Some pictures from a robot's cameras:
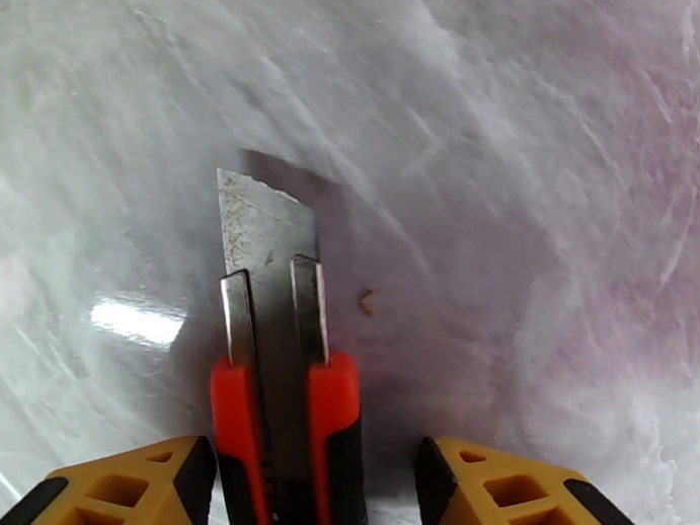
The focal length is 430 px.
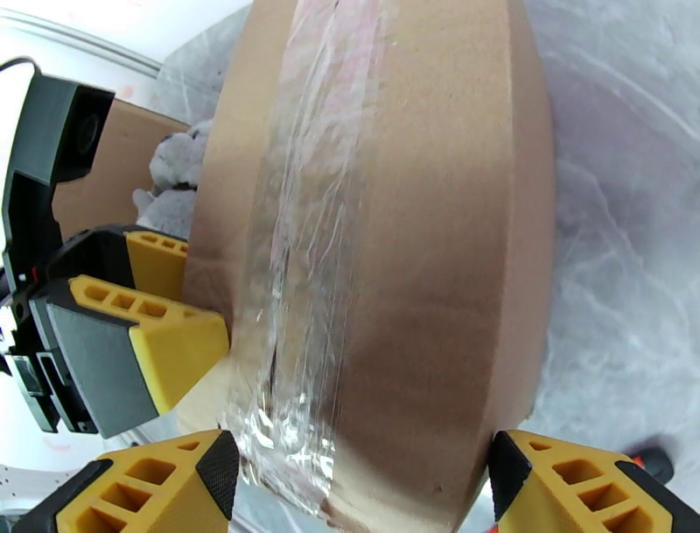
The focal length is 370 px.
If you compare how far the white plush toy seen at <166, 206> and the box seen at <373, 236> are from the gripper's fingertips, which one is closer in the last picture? the box
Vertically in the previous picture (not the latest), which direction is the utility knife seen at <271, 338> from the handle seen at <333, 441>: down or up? up
